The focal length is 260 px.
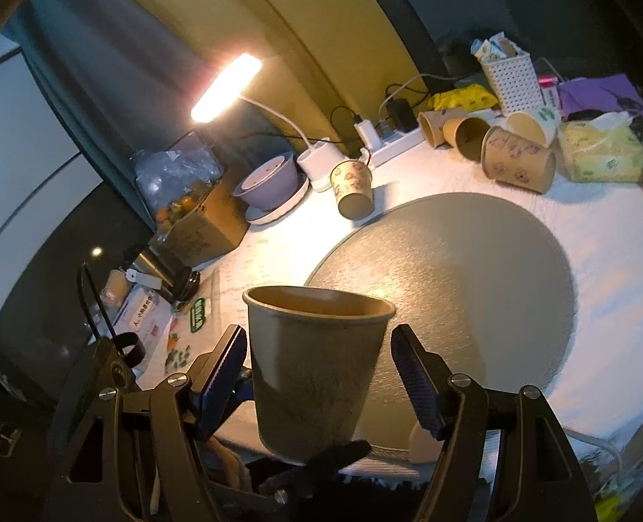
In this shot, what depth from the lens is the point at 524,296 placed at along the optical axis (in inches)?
6.77

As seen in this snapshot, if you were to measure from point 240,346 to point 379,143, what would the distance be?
49.0cm

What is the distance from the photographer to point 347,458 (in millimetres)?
94

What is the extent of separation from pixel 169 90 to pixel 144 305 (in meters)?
0.549

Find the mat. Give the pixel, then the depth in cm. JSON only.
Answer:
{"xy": [471, 287], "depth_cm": 21.3}

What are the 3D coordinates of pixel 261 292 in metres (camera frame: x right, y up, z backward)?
(-0.030, -0.016, -0.127)

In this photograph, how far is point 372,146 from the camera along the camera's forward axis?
486mm

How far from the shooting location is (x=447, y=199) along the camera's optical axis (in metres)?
0.309

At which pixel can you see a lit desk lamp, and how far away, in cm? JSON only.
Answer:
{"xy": [227, 87], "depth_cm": 34.8}

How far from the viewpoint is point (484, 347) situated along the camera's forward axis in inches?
6.70

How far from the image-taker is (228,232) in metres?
0.562

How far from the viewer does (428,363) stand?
0.084 meters

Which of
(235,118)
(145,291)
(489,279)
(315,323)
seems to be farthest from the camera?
(235,118)

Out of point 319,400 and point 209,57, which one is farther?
point 209,57

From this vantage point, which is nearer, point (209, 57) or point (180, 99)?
point (209, 57)

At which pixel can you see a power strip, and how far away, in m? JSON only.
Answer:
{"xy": [390, 143], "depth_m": 0.473}

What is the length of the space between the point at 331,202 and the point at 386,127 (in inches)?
8.19

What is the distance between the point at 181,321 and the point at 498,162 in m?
0.606

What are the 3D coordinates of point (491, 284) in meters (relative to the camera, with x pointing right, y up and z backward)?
(0.154, -0.022, -0.200)

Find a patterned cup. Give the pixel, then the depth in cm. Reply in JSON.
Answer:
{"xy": [352, 185], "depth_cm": 37.1}

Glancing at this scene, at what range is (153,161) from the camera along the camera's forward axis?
1.813 ft
